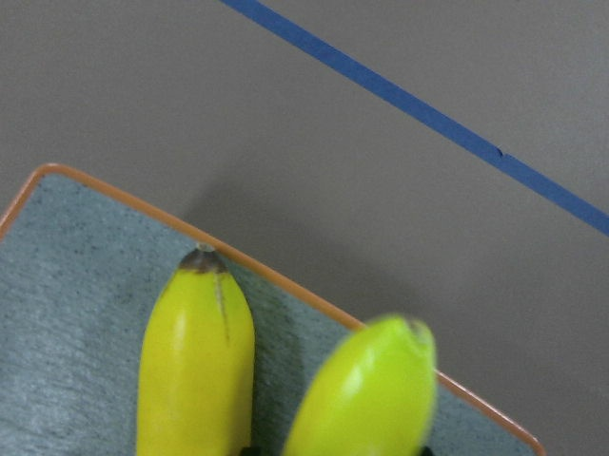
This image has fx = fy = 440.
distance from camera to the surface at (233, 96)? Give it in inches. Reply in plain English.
It's about 8.7 in away.
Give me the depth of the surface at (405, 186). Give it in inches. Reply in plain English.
Its depth is about 9.0 in.
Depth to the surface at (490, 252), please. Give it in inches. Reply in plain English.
It's 9.1 in away.
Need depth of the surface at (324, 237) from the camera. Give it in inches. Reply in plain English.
About 8.8 in from the camera.
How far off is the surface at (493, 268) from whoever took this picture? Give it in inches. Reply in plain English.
It's 9.1 in away.
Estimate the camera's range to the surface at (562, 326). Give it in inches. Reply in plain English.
Somewhere near 9.2 in.
